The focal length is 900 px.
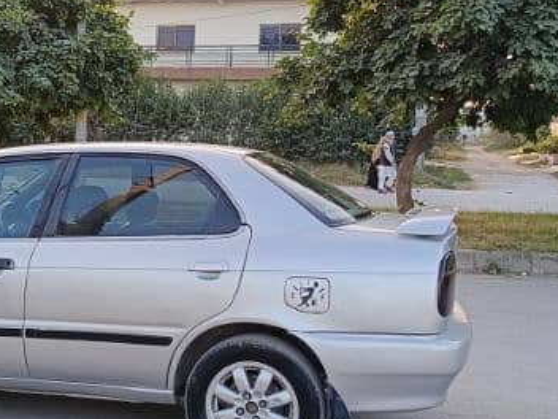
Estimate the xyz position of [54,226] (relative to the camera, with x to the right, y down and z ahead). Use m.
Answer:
(-1.15, 0.08, 4.53)

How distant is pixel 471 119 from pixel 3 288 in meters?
9.72

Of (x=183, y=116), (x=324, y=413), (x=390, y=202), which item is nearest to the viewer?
(x=324, y=413)

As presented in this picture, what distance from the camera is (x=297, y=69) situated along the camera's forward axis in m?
12.9

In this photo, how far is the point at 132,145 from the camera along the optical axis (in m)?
4.82

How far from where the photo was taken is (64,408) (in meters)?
5.10

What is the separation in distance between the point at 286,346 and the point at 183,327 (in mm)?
498

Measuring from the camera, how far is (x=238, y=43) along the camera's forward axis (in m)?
36.2

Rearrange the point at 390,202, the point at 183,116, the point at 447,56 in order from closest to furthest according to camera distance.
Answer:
1. the point at 447,56
2. the point at 390,202
3. the point at 183,116

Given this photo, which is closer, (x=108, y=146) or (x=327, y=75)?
(x=108, y=146)

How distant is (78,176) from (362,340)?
1676 mm

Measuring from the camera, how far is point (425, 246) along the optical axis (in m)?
4.28

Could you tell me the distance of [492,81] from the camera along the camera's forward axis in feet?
38.2

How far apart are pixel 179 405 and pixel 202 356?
0.75 meters

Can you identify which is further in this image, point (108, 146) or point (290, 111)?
point (290, 111)

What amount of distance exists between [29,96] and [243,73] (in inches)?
851

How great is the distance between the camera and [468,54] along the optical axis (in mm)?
11308

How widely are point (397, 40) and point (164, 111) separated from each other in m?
17.1

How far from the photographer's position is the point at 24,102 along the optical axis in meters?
13.4

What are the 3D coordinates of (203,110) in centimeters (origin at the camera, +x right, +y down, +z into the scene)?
(-234, -307, 2795)

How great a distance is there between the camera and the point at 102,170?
466 cm

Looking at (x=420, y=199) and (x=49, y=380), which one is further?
(x=420, y=199)

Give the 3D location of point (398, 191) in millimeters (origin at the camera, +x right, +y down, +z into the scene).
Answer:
(1706, -260, 13508)
